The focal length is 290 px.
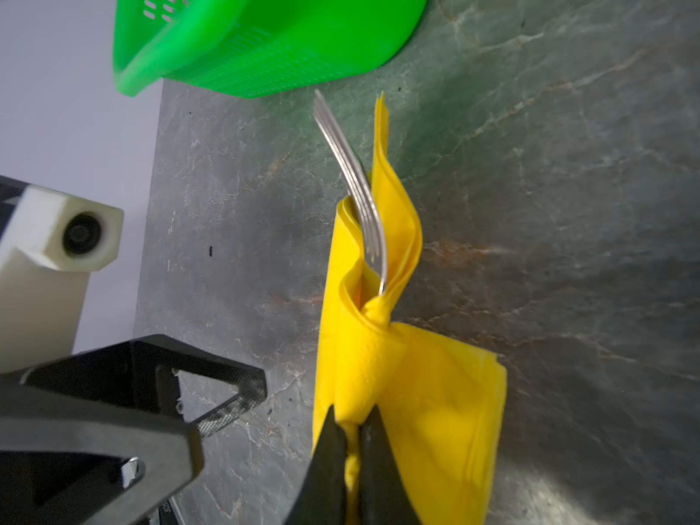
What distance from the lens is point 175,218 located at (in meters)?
0.405

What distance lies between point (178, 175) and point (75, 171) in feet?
0.738

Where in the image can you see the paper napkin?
[425, 409]

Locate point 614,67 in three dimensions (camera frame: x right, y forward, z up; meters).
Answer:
(0.088, 0.095, 0.061)

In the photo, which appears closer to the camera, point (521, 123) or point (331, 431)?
point (331, 431)

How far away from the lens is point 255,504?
0.739ft

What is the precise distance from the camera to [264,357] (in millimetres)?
230

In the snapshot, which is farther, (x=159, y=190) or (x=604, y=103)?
(x=159, y=190)

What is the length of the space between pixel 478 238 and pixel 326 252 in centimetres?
9.4

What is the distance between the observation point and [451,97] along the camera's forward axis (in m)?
0.134

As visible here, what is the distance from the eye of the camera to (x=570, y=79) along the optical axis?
0.103 meters

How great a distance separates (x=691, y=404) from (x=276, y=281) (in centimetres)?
20.8

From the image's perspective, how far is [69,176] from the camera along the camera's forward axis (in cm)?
47.9

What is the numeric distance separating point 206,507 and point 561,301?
0.338m

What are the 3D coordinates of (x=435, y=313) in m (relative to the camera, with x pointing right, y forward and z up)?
(0.039, 0.134, -0.021)

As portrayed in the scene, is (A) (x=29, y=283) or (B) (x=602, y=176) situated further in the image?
(A) (x=29, y=283)

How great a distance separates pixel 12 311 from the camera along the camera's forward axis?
4.74 inches

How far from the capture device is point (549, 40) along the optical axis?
10.8cm
